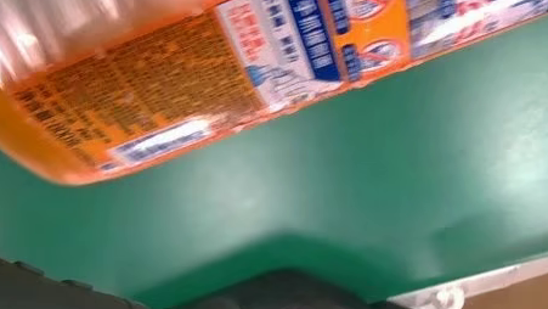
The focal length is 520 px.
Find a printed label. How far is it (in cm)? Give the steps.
Position in the image: (271, 20)
Edge pixels: (242, 61), (327, 27)
Size in the image = sqrt((327 - 242)^2 + (61 - 27)^2) = 92 px
Physical size ≈ 2.6 cm
Depth = focal length * physical size / size in the image = 520 * 2.6 / 92 = 14.7 cm
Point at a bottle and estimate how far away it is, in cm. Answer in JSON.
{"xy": [150, 31], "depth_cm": 13.5}
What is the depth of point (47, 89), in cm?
14.2
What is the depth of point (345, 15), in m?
0.142
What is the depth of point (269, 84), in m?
0.156
